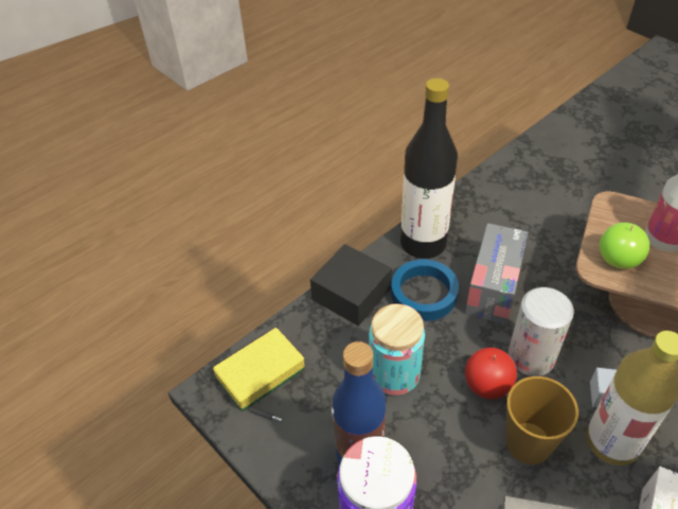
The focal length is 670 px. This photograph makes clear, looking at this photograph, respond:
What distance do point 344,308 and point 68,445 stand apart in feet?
3.584

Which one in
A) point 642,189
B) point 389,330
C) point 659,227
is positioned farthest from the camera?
point 642,189

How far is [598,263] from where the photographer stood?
2.967 feet

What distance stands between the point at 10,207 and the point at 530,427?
79.77 inches

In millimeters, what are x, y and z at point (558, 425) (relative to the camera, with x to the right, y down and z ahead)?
(274, 214, 822)

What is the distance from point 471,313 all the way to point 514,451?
8.87 inches

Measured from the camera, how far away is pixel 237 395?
0.883m

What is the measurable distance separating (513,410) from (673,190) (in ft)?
1.171

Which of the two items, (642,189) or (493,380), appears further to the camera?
(642,189)

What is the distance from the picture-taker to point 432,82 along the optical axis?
875mm

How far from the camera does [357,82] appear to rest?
275.7cm

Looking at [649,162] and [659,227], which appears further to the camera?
[649,162]

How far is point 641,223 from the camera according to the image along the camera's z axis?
0.953 m

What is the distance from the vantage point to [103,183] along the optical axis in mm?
2380

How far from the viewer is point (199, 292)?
2039 mm

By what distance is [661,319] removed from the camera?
963mm

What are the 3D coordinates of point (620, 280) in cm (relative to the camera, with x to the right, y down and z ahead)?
(37.9, 3.5, 88.3)
